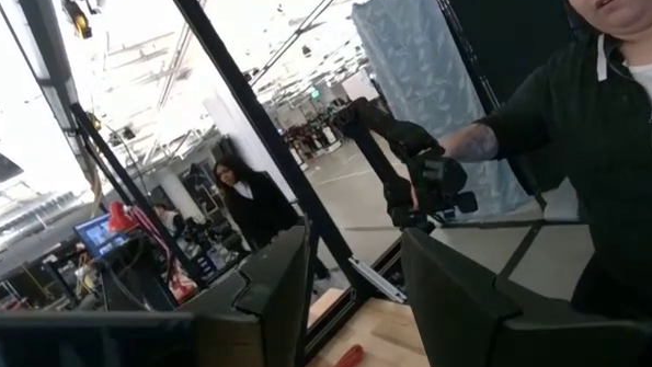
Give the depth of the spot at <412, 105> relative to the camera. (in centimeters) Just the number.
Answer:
291
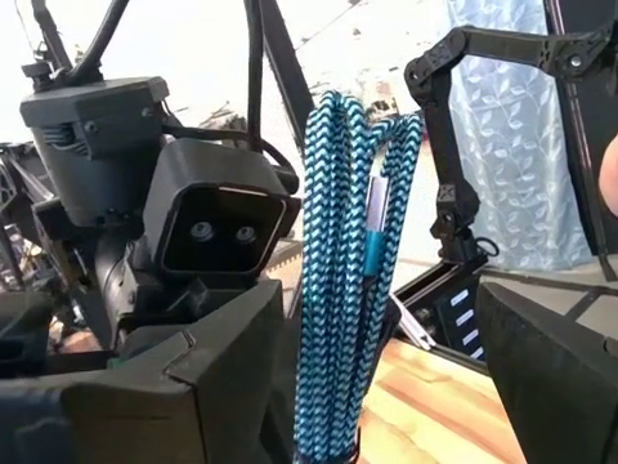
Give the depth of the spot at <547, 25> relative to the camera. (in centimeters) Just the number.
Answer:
213
